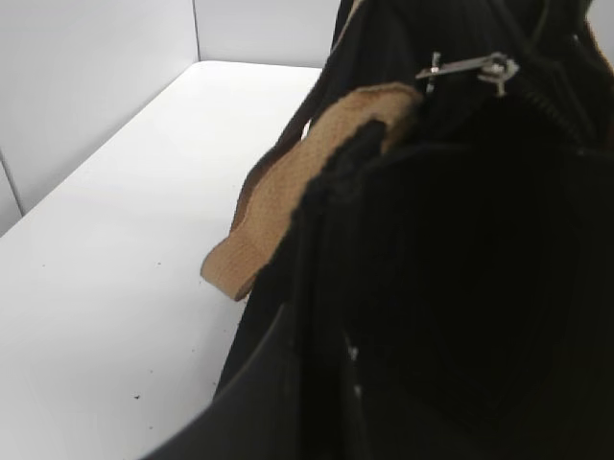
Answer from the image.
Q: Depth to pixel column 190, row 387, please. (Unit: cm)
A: 25.0 centimeters
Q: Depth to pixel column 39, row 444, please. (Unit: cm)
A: 22.4 centimeters
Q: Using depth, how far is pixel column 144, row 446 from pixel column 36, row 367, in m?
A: 0.083 meters
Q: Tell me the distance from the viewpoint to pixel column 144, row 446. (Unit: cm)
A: 22.5 centimeters
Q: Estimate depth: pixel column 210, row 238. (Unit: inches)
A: 14.0 inches
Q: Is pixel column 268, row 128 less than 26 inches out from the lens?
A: yes
